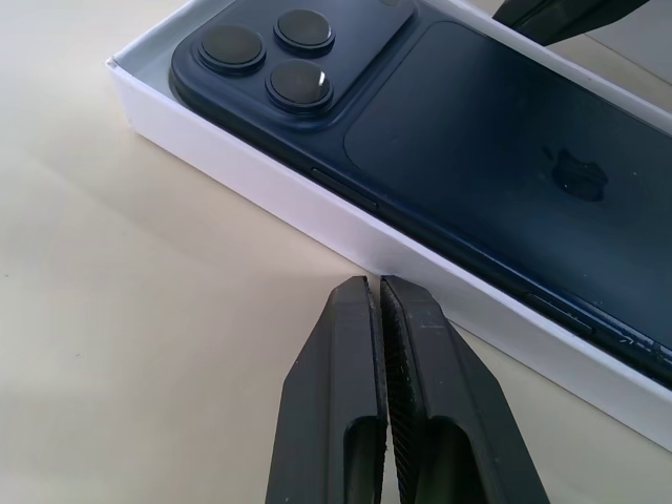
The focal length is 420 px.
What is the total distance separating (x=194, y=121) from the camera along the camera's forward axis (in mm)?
91

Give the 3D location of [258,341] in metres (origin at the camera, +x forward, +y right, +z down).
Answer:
(0.095, -0.018, 0.020)

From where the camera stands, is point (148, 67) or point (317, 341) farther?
point (148, 67)

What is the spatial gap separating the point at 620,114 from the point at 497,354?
79 mm

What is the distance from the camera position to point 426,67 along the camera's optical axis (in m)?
0.109

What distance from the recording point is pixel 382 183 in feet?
0.293

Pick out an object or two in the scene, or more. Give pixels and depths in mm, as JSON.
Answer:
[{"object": "white box", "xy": [315, 215], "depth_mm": 96}]

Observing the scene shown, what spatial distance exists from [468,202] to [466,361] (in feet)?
0.129

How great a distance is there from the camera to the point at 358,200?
0.294 ft

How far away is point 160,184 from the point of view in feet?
0.343

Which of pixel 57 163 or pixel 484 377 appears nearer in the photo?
pixel 484 377

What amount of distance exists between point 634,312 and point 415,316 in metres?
0.050

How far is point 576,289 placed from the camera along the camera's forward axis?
0.282 feet

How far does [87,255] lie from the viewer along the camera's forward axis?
0.095 m

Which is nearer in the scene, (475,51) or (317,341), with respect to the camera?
(317,341)

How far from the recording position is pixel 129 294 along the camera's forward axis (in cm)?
9.3

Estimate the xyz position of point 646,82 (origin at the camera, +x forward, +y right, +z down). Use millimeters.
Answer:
(168, 128, -70)

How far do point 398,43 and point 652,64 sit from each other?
13.0 centimetres
